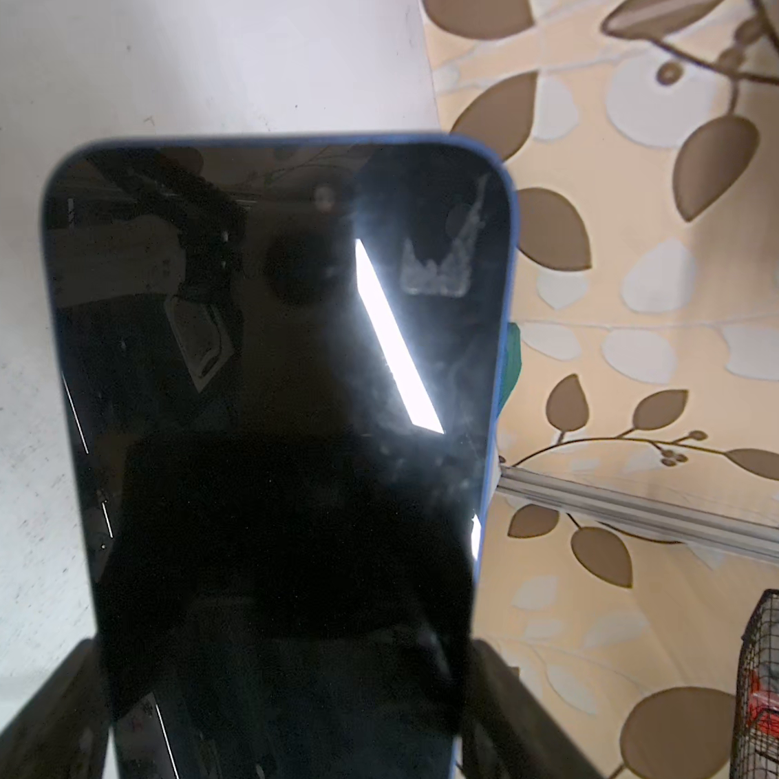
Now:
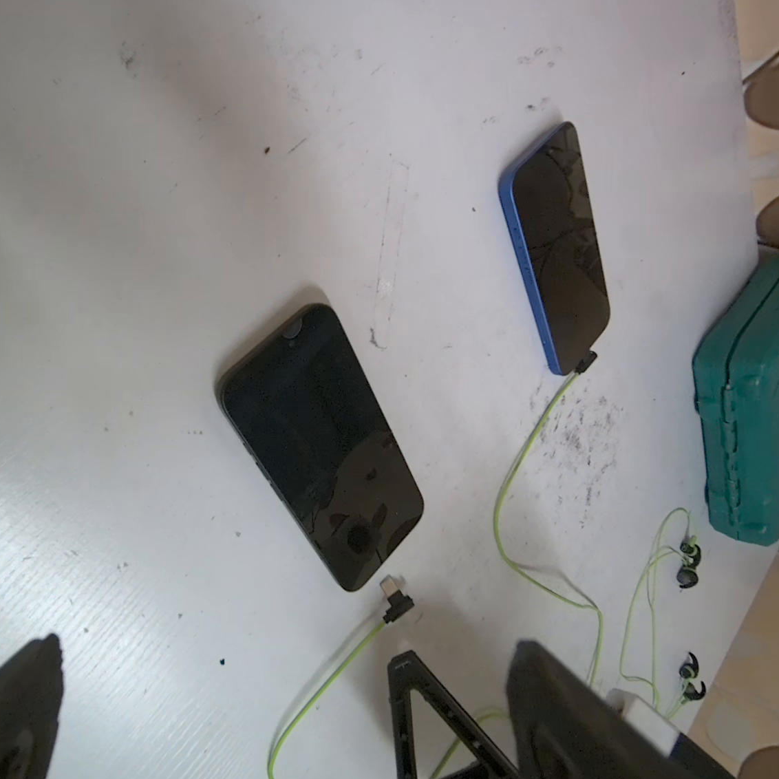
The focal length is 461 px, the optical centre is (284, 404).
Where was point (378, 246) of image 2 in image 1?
out of view
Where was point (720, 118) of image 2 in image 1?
out of view
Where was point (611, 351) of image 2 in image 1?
hidden
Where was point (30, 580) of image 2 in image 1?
out of view
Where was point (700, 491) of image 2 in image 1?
hidden
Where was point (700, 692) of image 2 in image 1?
hidden
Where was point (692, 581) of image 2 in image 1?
hidden
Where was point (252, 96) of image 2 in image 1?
out of view
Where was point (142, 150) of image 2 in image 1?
out of view
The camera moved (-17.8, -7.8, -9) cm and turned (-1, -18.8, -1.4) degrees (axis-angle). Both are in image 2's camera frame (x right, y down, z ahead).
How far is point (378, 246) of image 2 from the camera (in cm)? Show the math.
Same point in image 1: out of view, so can't triangulate
Depth ~ 24.3 cm
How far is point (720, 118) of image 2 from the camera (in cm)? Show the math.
Same point in image 1: out of view, so can't triangulate
Depth ~ 40.3 cm
